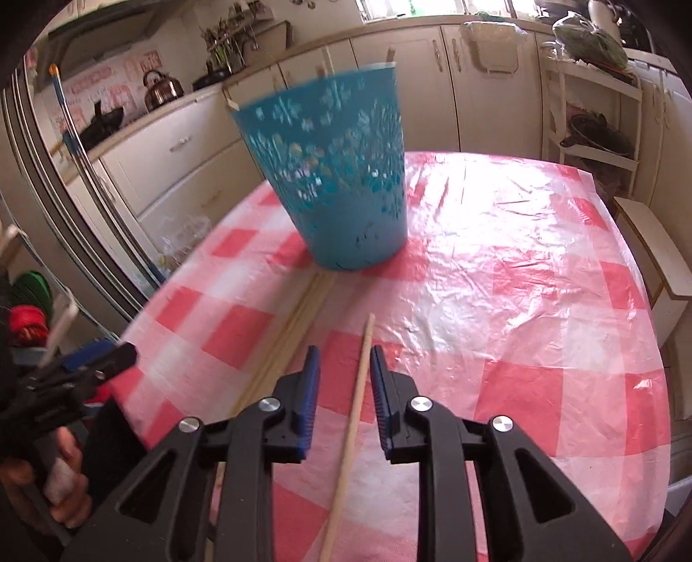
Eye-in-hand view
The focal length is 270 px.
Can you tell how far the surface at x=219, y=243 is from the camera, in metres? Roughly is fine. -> About 0.34 metres.
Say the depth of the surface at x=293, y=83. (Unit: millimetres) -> About 952 millimetres.
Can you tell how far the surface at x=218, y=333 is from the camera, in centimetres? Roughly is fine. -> About 22 centimetres.
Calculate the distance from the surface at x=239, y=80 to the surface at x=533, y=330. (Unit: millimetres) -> About 1554 millimetres.
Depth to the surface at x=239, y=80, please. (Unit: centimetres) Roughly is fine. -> About 98 centimetres.
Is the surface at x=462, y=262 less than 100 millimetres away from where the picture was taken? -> No.
